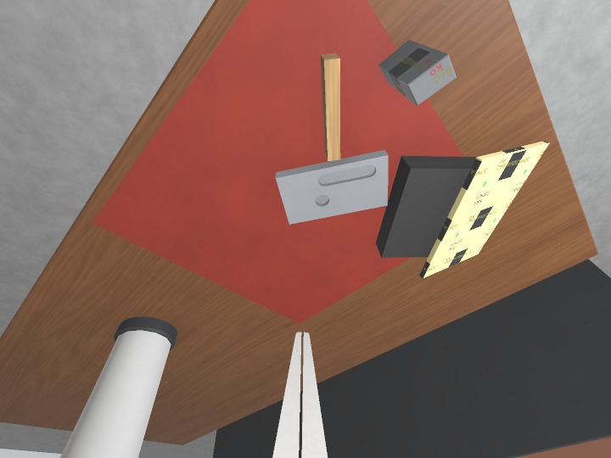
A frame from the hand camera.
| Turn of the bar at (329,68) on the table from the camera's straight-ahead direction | 0 degrees |
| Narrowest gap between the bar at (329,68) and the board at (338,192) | 0.011 m |
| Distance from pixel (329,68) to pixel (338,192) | 0.120 m |
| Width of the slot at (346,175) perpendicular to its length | 0.014 m |
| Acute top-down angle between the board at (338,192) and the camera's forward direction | 84 degrees |
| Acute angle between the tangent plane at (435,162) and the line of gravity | 0 degrees |
